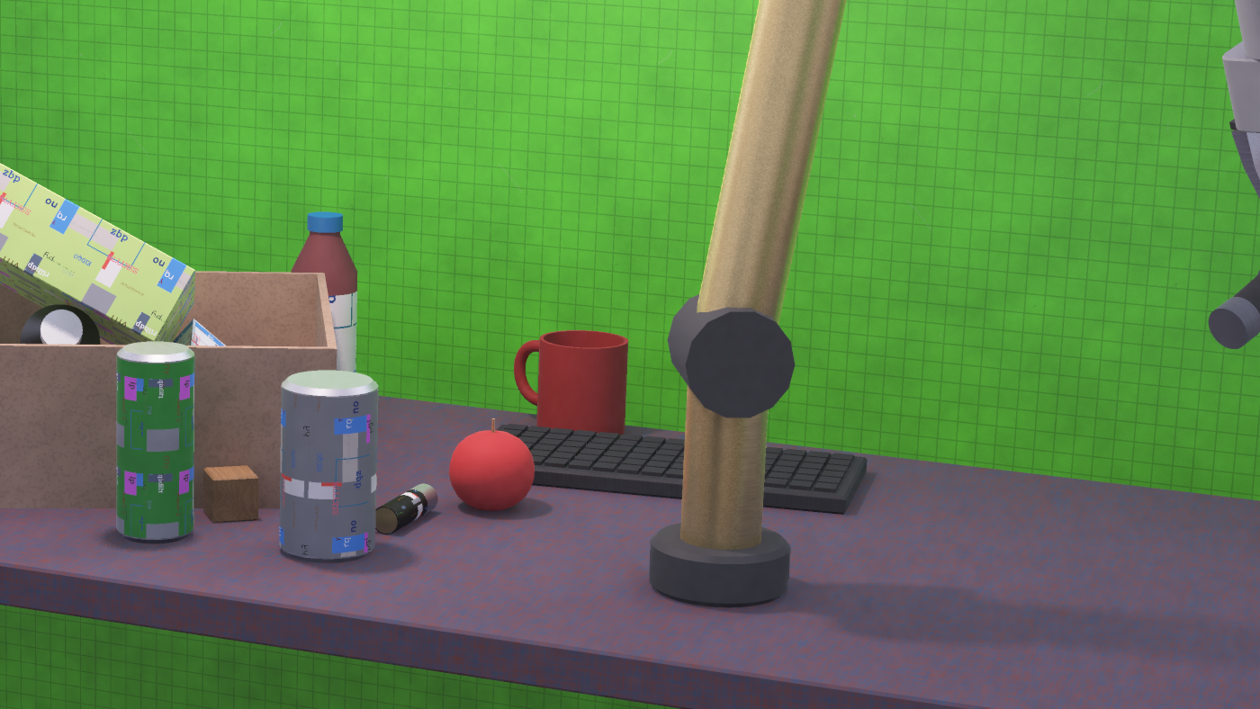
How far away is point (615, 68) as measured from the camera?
7.877ft

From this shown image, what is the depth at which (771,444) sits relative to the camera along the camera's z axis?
7.194 ft

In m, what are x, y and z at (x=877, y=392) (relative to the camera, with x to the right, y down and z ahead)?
(0.221, 0.034, 2.379)

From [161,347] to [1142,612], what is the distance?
693mm

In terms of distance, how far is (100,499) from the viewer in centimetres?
192.3

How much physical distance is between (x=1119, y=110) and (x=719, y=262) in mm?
659

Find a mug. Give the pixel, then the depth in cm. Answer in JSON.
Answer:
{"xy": [577, 380], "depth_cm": 216.2}

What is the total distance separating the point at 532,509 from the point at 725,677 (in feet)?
1.22

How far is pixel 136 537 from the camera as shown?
183.8 cm

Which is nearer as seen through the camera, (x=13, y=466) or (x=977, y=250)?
(x=13, y=466)

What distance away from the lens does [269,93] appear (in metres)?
2.52

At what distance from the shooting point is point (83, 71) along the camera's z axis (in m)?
2.58

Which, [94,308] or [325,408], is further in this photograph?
[94,308]

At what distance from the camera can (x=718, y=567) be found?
5.716ft

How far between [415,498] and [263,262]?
2.277 feet

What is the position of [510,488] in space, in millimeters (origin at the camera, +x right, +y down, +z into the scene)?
(-87, 97, 1936)

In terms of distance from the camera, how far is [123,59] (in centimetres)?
255.9

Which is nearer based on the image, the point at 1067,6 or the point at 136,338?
the point at 136,338
